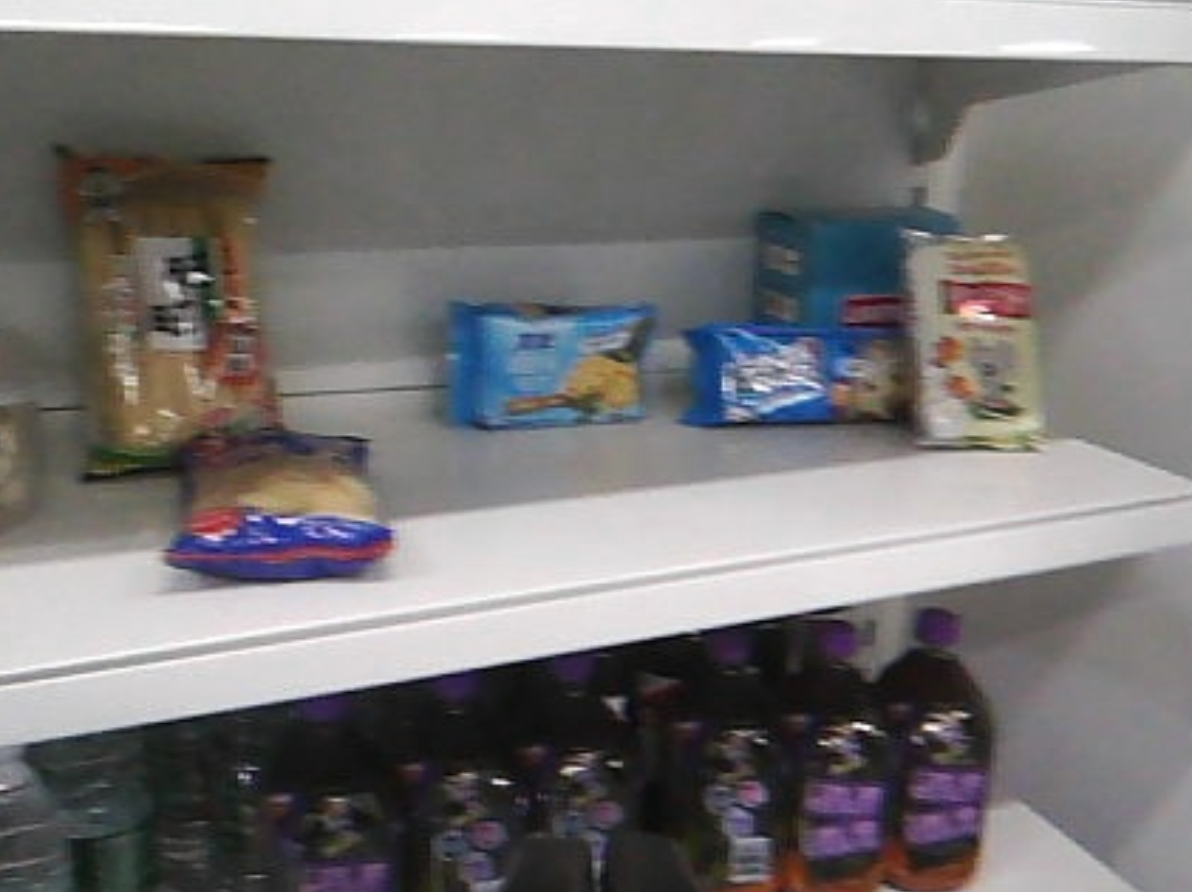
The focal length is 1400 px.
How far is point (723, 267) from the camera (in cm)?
111.4
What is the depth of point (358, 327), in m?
1.007
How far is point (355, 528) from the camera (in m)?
0.723
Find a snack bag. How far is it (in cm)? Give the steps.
Position in the image: (176, 352)
Opposite edges: (163, 161), (176, 455)
Apparent span = √((176 − 163)² + (455 − 161)²) = 294 px
Physical span ≈ 18.3 cm
Depth = focal length × physical span ÷ apparent span = 1400 × 18.3 ÷ 294 = 87.1 cm
